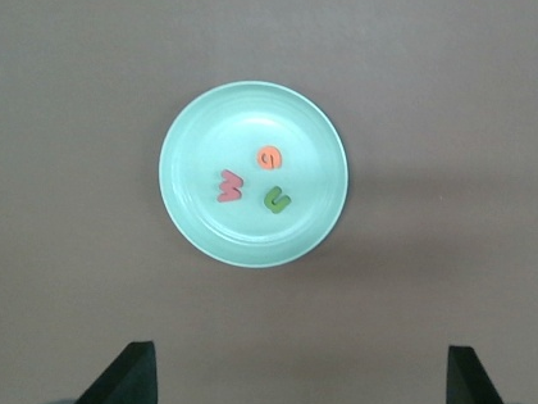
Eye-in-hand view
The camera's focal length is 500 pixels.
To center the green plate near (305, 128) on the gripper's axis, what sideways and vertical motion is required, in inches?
0.8 to the left, 2.6 up
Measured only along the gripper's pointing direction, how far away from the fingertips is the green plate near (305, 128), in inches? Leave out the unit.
14.9
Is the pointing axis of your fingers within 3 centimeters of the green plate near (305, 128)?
no
